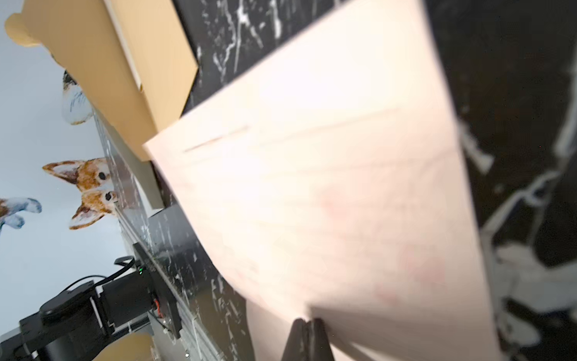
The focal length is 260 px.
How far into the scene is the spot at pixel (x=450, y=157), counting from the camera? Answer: Roughly 5 cm
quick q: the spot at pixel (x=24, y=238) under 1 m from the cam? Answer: Yes
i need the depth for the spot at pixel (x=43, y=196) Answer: Roughly 59 cm
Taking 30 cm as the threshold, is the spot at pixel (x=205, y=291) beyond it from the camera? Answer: No
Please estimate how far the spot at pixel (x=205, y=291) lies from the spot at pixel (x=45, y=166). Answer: Roughly 56 cm
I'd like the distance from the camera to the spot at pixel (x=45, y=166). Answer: Roughly 58 cm
